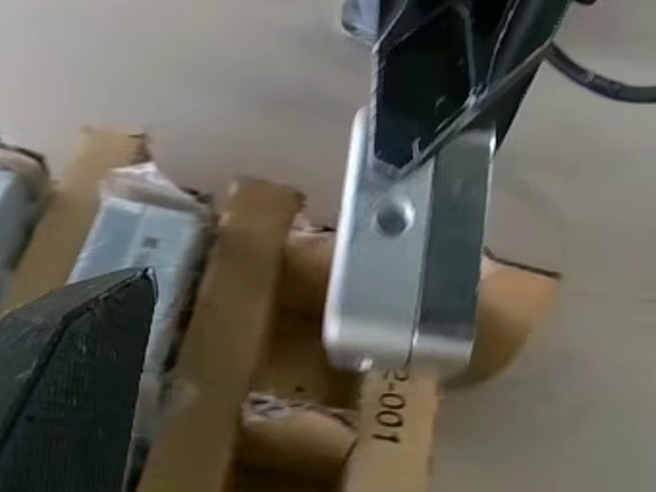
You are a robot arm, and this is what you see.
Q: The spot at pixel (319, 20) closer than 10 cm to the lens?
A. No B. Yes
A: A
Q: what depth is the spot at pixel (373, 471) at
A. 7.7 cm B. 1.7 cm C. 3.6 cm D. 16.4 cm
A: D
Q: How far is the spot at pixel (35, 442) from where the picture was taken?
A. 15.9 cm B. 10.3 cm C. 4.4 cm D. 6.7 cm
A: D
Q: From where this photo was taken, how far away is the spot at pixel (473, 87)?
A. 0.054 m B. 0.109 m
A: B
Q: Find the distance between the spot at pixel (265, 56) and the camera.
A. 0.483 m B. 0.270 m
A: B
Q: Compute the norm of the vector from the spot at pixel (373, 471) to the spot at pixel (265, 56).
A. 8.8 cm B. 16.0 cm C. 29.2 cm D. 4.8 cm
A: B
